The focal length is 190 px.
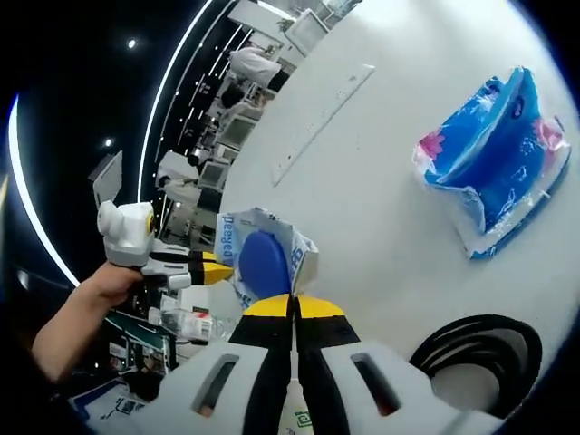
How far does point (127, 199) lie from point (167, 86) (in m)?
3.094

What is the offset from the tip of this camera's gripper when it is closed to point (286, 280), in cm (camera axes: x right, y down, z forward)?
(-1.6, -0.5, 1.2)

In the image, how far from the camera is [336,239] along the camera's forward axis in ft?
0.650

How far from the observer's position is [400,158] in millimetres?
157

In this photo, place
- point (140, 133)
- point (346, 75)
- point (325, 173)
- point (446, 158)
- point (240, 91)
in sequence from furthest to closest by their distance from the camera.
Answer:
point (140, 133) > point (240, 91) > point (346, 75) > point (325, 173) > point (446, 158)

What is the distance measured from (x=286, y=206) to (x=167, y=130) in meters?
5.761

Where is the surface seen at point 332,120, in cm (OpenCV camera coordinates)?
(6.4, -15.3, 28.2)

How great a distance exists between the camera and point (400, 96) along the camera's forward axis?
0.170 metres

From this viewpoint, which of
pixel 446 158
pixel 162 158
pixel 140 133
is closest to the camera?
pixel 446 158

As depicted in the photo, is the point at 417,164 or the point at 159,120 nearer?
the point at 417,164

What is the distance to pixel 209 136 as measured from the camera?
301.6 centimetres

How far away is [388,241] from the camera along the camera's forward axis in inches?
5.73

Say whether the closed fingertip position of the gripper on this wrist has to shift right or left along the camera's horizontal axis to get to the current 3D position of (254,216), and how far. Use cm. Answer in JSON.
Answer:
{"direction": "left", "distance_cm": 5.3}

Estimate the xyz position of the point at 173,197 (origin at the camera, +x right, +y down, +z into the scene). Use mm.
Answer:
(-2227, -318, 3096)

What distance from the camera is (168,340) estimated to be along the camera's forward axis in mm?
492

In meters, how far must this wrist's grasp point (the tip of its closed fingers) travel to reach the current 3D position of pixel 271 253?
0.048

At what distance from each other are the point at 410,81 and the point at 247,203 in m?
0.447

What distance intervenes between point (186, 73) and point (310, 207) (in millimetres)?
5548

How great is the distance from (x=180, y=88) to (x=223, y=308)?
557.9 cm

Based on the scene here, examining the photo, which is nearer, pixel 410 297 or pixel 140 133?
pixel 410 297

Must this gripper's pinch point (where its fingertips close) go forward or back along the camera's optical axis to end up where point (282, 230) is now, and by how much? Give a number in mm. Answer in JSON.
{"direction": "forward", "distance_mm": 32}

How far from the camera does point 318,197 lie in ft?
0.818

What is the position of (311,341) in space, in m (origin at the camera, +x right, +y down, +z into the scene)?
(0.008, 0.053, 0.067)

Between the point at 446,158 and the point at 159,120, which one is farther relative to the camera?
the point at 159,120

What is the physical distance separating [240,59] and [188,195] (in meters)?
2.449

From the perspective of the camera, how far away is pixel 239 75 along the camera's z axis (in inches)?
77.94

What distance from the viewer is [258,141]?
0.650m
